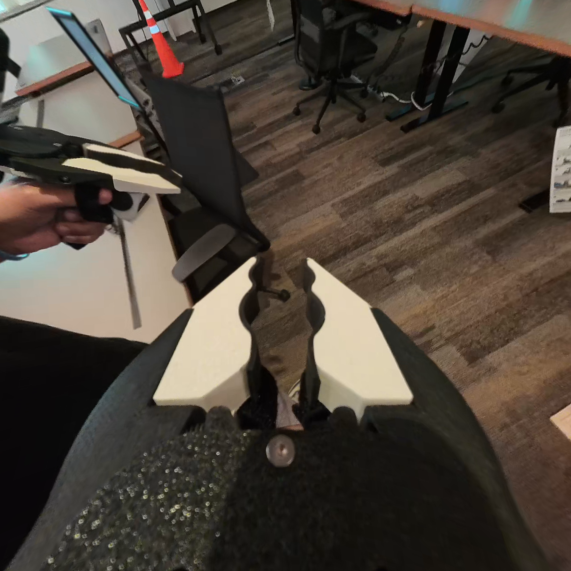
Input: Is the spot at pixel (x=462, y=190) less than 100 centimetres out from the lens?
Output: no
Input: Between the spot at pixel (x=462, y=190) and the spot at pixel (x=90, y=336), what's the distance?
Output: Roughly 197.8 centimetres in a straight line.
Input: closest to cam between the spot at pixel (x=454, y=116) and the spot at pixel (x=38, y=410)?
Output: The spot at pixel (x=38, y=410), by the look of it.
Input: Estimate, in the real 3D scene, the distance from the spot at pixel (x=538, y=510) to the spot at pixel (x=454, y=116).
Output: Somewhere around 239.5 centimetres.
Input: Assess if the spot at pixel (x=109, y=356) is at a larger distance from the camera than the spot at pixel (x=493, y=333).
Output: no
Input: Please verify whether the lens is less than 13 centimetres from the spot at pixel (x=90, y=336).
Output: no
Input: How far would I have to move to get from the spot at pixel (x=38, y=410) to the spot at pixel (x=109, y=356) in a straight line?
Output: I'd say 10.9 centimetres.
